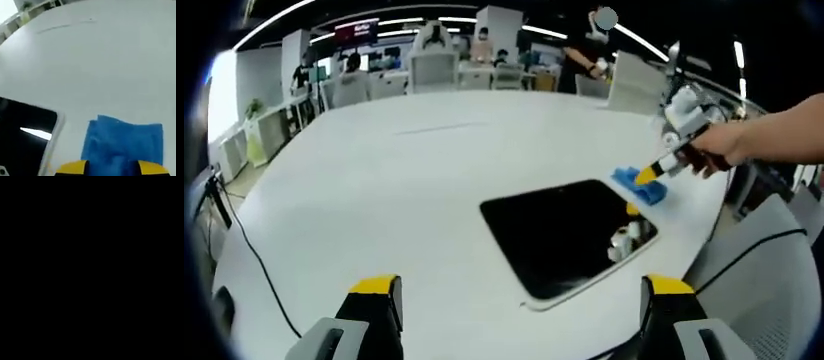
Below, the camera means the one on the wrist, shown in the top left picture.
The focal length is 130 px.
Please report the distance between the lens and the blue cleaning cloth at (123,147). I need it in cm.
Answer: Estimated at 10.9cm.
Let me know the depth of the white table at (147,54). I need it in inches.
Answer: About 8.3in from the camera.
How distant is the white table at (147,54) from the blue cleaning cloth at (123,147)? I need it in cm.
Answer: They're about 17.6cm apart.
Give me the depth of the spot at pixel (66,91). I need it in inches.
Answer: Roughly 7.9in from the viewpoint.
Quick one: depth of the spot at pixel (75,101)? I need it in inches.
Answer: 7.2in or so.
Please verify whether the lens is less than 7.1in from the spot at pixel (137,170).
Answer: yes
